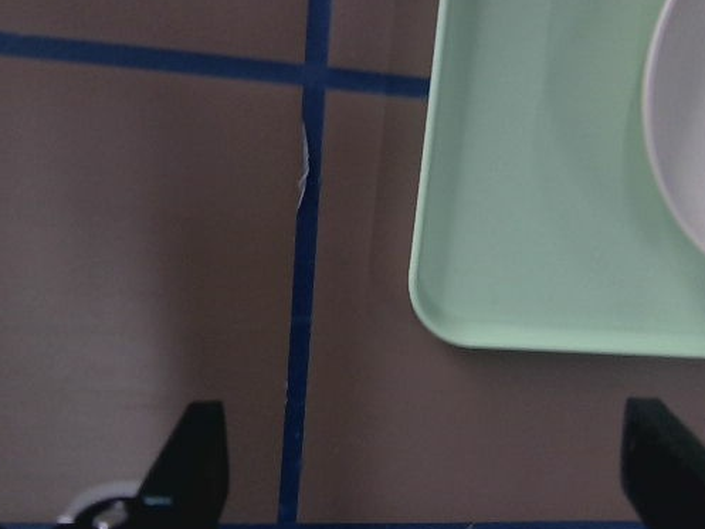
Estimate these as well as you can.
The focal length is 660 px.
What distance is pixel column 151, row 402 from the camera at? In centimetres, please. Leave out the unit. 31.7
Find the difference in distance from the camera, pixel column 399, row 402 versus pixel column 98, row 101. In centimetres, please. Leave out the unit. 5.1
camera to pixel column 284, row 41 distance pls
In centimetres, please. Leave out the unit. 28.2
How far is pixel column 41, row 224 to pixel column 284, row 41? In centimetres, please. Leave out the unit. 13.1
